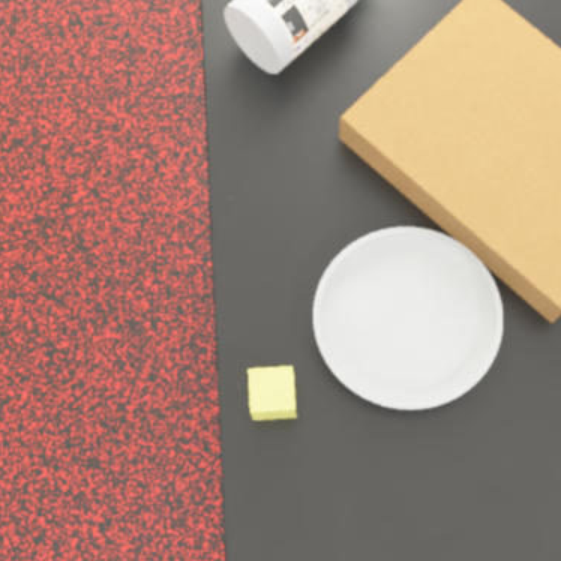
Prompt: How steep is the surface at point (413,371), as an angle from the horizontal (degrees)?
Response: 0

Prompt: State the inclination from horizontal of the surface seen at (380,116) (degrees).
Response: 0

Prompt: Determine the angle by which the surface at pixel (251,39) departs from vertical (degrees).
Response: 0

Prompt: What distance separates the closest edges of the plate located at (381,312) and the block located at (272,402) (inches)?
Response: 1.0

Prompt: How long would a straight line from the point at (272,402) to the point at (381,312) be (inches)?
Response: 4.6

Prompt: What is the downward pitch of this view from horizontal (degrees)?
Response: 71

